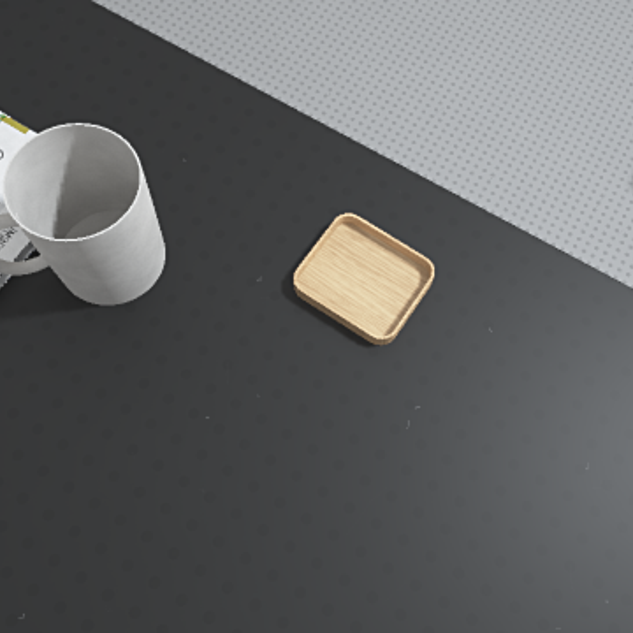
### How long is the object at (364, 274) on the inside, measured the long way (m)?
0.089

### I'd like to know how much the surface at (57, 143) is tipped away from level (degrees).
89

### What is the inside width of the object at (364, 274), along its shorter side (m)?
0.077

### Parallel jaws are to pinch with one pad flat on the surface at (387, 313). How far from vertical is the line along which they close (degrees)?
0

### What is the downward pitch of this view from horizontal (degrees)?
68

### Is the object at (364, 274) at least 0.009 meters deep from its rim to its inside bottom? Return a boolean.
true

